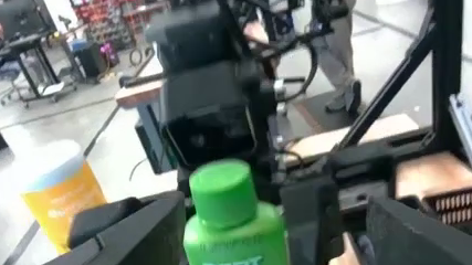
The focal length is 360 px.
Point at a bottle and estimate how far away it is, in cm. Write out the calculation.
Location: (232, 251)
Edge pixels: (189, 264), (288, 250)
Size in the image = √((288 - 189)² + (264 - 250)²) = 100 px
True size ≈ 3.8 cm
Depth = focal length × true size / size in the image = 360 × 3.8 / 100 = 13.7 cm
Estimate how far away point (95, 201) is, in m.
0.58
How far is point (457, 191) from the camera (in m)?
0.50
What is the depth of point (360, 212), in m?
0.21
